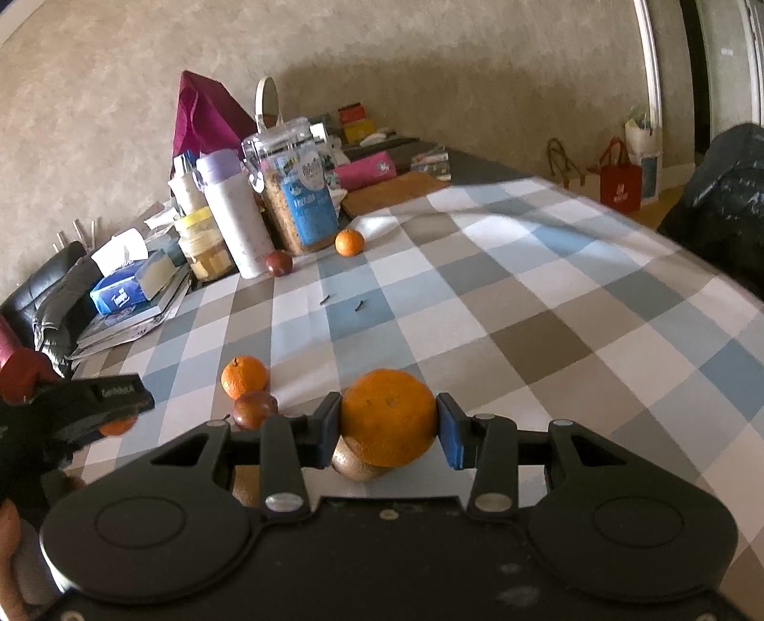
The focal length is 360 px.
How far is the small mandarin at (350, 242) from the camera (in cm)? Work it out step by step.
True span ≈ 4.0 cm
Edge pixels: (334, 242), (365, 242)
Apparent span = 365 - 334 = 31 px
Depth = focal length · true span / apparent span = 360 · 4.0 / 31 = 46.5 cm
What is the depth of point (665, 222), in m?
0.640
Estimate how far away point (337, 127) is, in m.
1.345
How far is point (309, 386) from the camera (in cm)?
28.8
